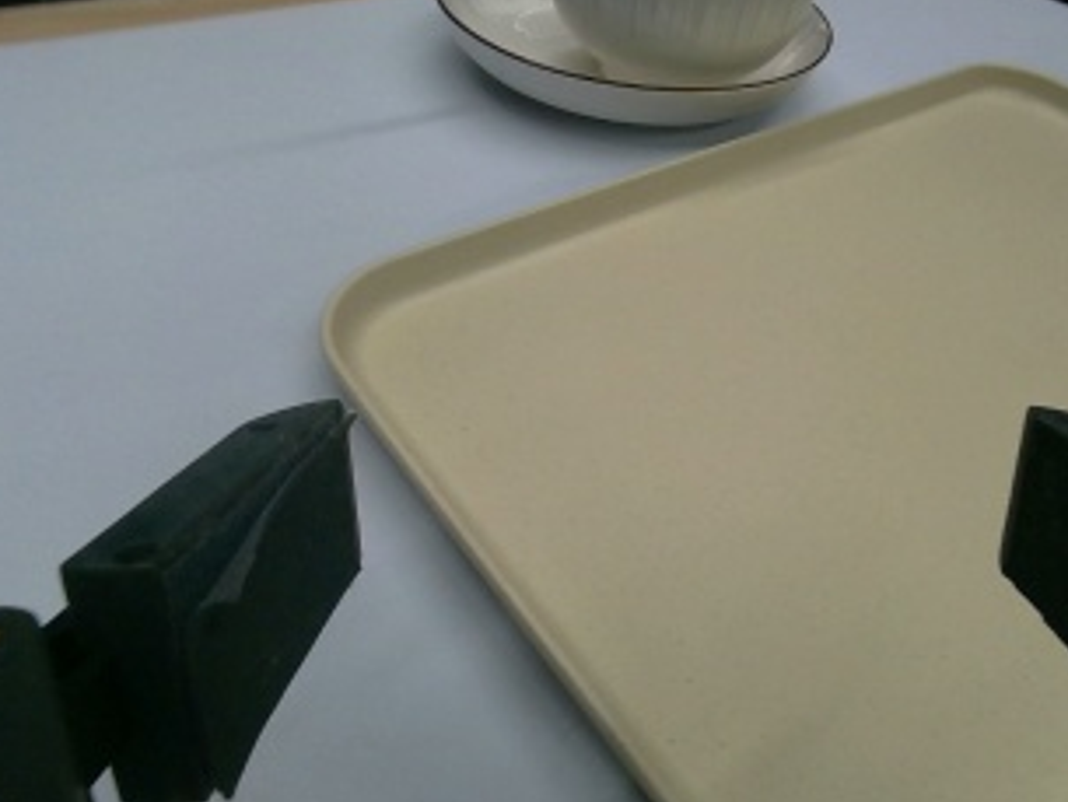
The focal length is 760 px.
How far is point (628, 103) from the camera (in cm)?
29.4
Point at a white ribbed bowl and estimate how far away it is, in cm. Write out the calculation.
Pixel: (691, 33)
Endpoints: (576, 33), (793, 33)
Size in the image = 793 - 576 = 217 px
Physical size ≈ 8.6 cm
Distance from the camera = focal length * physical size / size in the image = 760 * 8.6 / 217 = 30.1 cm
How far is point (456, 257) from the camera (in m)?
0.239
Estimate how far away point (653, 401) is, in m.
0.216
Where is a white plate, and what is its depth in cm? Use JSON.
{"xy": [565, 78], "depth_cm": 28.7}
